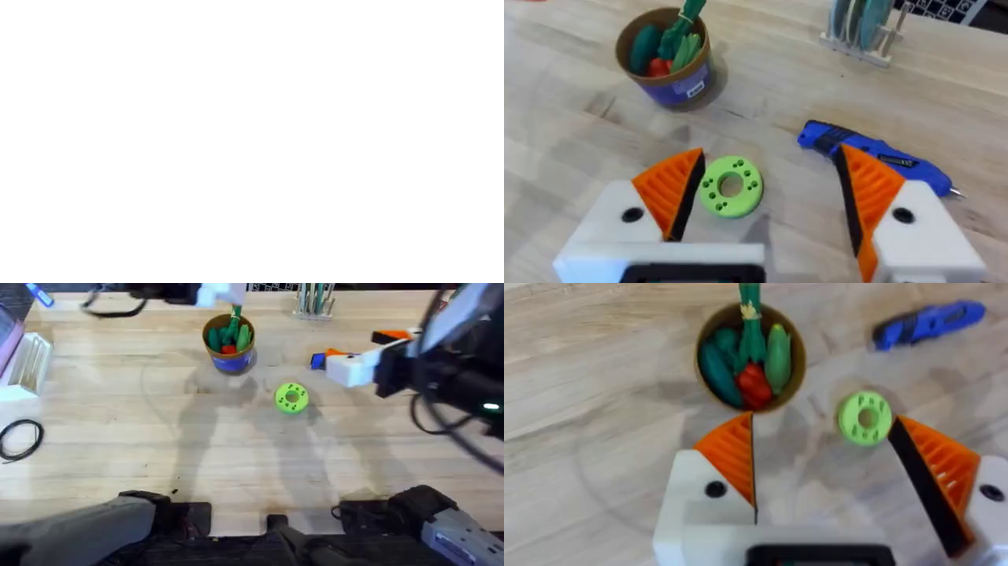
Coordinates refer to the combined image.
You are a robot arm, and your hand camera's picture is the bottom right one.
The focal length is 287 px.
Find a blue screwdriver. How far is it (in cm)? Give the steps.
Pixel: (930, 322)
Opposite edges: (923, 308), (933, 338)
Apparent span = √((933 − 923)² + (338 − 308)²) = 32 px
Actual span ≈ 5.8 cm
Depth = focal length × actual span / apparent span = 287 × 5.8 / 32 = 52.0 cm
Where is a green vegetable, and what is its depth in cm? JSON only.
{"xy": [749, 358], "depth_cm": 39.3}
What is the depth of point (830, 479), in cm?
46.9
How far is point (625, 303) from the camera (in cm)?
43.0
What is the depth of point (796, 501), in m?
0.454
